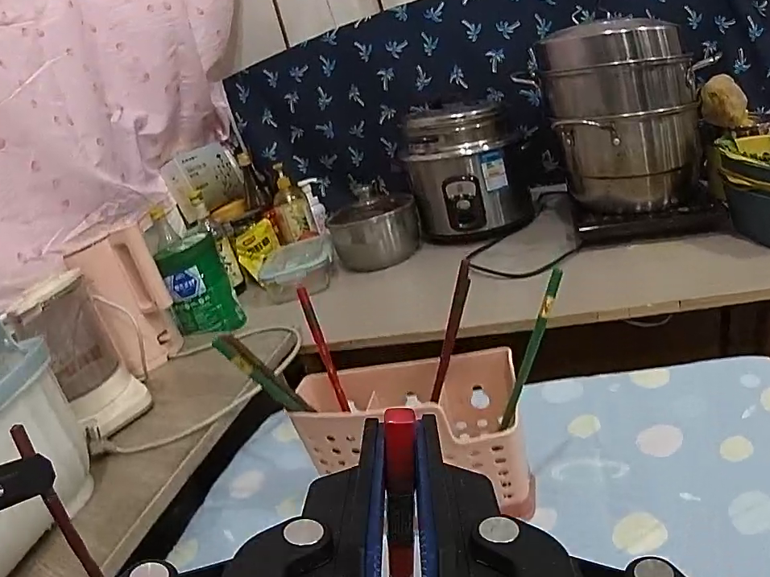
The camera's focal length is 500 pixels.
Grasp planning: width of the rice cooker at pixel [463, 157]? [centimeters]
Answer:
22.5
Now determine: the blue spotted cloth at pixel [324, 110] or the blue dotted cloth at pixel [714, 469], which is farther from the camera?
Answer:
blue spotted cloth
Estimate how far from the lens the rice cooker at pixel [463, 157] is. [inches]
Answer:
35.3
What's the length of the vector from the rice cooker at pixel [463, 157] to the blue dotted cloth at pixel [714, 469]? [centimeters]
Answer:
69.9
